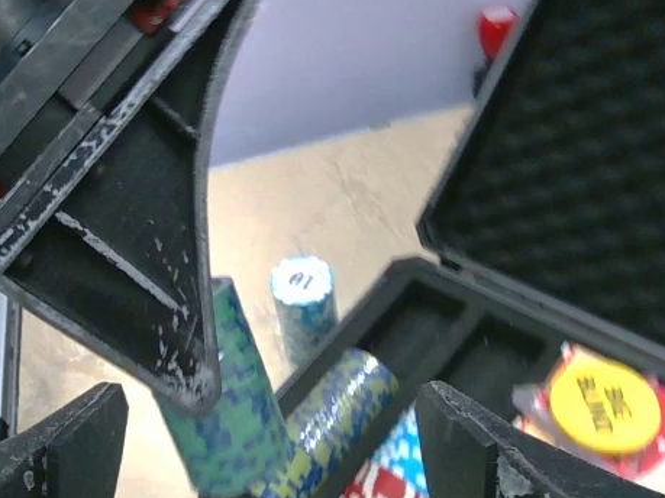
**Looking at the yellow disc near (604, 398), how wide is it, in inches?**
2 in

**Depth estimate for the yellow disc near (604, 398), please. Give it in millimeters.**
309 mm

